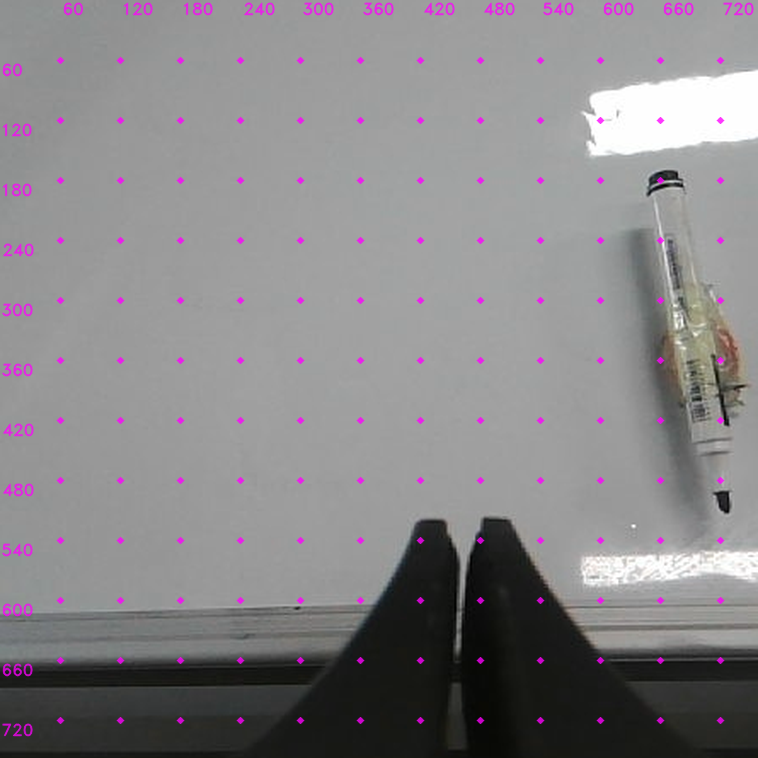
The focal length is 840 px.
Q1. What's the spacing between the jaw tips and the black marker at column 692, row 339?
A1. roughly 22.7 centimetres

